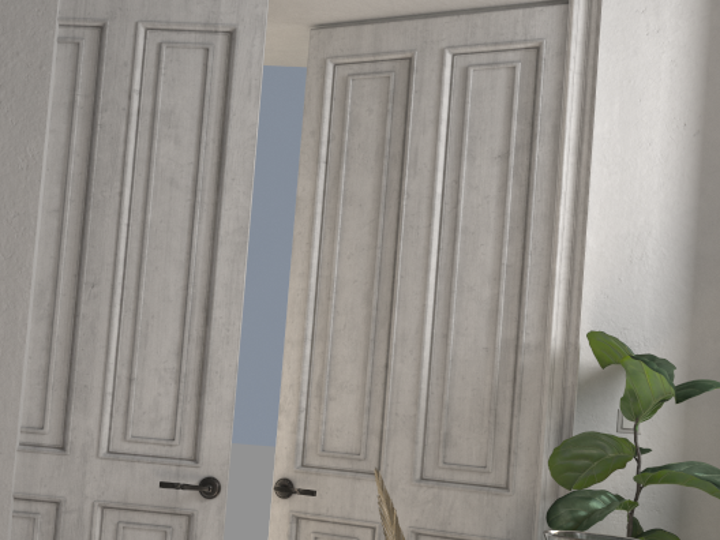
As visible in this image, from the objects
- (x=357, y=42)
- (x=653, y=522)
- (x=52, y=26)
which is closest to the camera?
(x=653, y=522)

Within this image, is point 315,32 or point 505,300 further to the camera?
point 315,32

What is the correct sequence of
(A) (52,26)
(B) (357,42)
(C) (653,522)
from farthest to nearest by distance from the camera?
(B) (357,42)
(A) (52,26)
(C) (653,522)

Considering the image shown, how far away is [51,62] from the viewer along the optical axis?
4.46 m

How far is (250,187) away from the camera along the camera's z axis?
4.40 m

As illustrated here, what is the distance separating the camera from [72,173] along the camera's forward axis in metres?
4.45

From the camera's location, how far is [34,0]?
14.7ft

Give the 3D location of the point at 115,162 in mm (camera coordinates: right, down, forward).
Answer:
(-903, -397, 4426)

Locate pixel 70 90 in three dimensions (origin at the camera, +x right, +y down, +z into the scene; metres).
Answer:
(-1.08, -0.67, 4.49)

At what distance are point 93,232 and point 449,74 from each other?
145 centimetres

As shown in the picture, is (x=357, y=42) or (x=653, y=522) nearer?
(x=653, y=522)

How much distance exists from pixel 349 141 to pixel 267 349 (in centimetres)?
4144

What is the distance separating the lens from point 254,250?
1801 inches

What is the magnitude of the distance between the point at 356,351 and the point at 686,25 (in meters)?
1.63

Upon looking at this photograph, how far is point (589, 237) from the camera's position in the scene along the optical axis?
4.32 meters

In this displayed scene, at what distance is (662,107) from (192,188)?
167 cm

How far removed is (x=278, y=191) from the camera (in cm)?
4527

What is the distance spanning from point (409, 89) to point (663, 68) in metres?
0.91

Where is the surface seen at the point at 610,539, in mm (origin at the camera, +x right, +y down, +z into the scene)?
(292, 316, 1440)

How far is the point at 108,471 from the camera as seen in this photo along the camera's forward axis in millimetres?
4283

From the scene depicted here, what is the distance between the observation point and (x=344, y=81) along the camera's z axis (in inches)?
189

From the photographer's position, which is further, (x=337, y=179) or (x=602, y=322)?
(x=337, y=179)

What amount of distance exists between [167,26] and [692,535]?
2.59 meters
